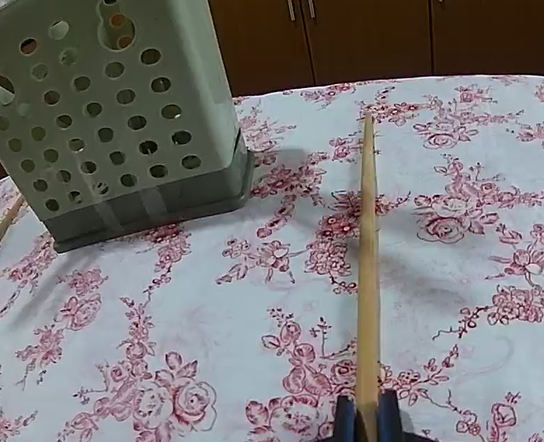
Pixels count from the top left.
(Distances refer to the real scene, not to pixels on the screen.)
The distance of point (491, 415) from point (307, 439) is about 57 mm.
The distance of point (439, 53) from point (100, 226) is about 1289 mm.
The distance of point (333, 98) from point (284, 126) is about 48 mm.
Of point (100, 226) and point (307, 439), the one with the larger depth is point (100, 226).
